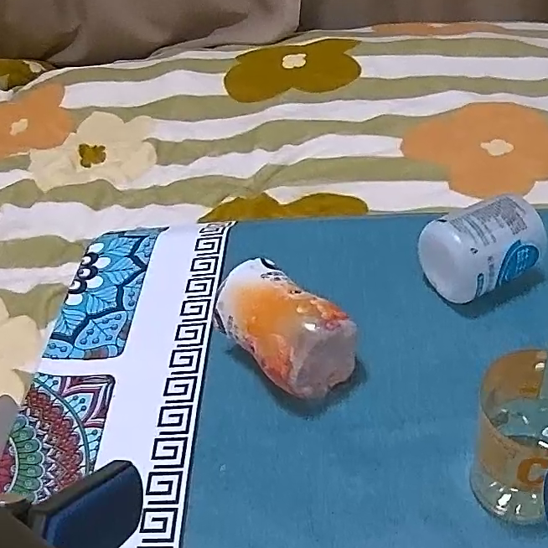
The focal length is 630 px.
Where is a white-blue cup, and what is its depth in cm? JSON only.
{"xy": [484, 246], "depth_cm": 40.8}
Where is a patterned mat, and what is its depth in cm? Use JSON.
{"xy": [85, 378], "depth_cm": 41.7}
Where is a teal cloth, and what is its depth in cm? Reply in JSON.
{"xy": [357, 497], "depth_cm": 34.4}
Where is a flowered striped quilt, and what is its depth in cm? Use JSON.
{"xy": [272, 119], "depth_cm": 102.9}
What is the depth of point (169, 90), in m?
1.128
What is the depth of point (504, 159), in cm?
91.1
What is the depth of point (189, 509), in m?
0.342
